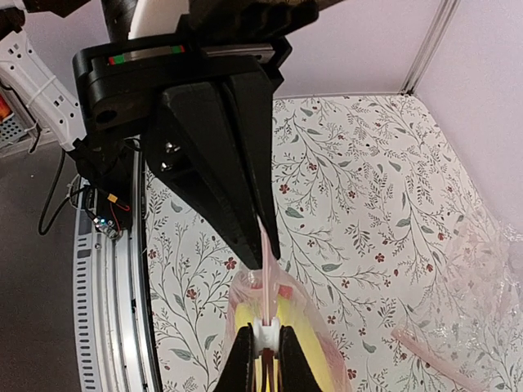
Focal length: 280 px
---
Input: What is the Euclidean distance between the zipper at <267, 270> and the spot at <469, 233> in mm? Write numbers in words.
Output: Five hundred sixty-three millimetres.
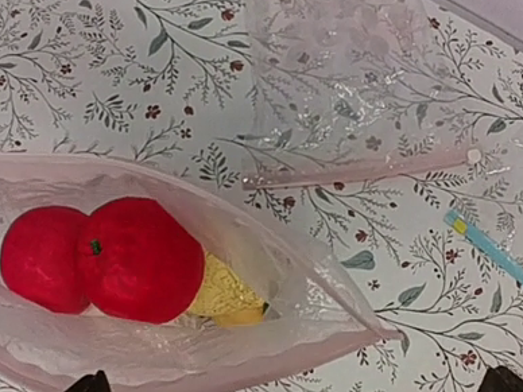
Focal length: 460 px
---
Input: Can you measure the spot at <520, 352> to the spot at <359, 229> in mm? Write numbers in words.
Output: Two hundred eighteen millimetres.
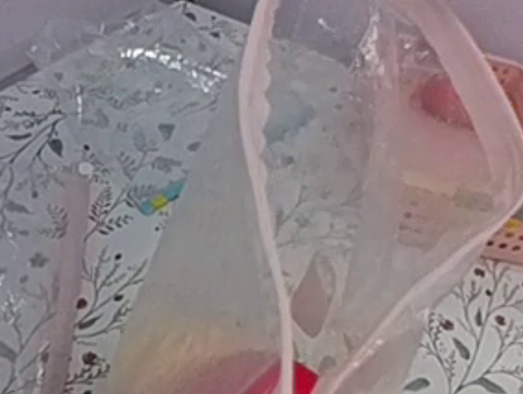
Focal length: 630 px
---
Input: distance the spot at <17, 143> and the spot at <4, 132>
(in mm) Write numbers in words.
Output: Twenty-seven millimetres.
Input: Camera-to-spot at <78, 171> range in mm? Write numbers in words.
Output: Five hundred ninety-eight millimetres.
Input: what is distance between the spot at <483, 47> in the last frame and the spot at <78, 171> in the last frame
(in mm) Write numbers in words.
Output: Five hundred twenty-eight millimetres.
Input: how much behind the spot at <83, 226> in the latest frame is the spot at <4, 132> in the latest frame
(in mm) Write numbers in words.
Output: Eighty-six millimetres.
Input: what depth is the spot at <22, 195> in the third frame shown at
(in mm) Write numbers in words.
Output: Five hundred sixty-four millimetres.
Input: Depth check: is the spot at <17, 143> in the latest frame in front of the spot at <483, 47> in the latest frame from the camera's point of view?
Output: Yes.
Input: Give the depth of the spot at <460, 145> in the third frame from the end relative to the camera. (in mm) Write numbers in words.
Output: Five hundred seventy millimetres.
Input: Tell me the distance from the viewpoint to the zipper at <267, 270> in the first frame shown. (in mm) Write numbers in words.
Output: One hundred six millimetres.
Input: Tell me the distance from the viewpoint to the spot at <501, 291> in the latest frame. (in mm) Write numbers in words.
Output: Five hundred sixty-two millimetres.
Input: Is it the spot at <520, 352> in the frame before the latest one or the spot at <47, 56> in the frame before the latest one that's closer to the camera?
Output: The spot at <520, 352> in the frame before the latest one.
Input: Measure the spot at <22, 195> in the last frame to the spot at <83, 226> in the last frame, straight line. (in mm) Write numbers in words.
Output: Seventy-four millimetres.
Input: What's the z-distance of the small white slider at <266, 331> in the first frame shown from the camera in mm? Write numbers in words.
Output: Eighty-seven millimetres.
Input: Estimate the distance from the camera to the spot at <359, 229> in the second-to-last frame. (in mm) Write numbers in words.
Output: Four hundred forty-two millimetres.
